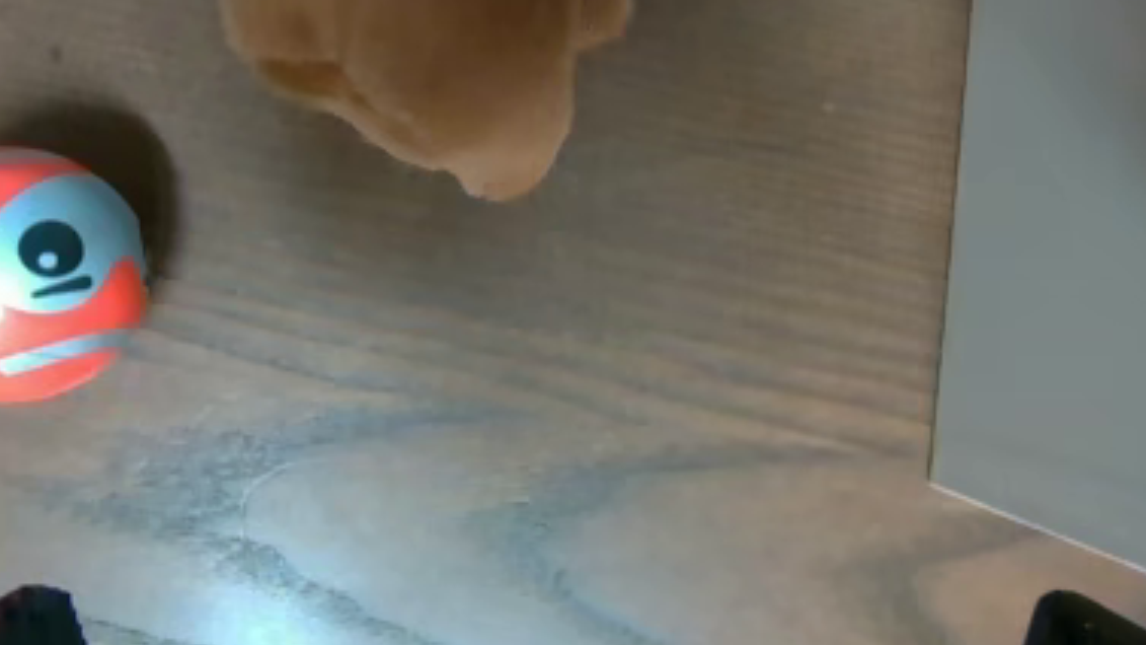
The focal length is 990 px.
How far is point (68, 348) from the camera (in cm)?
22.2
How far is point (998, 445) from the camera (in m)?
0.259
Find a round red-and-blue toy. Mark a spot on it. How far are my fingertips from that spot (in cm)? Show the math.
Where the fingertips would meet: pixel (531, 642), depth ~ 9.5 cm
Round red-and-blue toy: pixel (4, 266), depth ~ 20.6 cm
Forward = object depth - fingertip depth = 20.6 - 9.5 = 11.1 cm
Right of the fingertips ~ -11.2 cm
Down from the fingertips ~ -3.9 cm
Distance = sqrt(forward**2 + right**2 + down**2) = sqrt(11.1**2 + (-11.2)**2 + (-3.9)**2) = 16.2 cm
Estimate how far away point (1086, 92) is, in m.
0.230
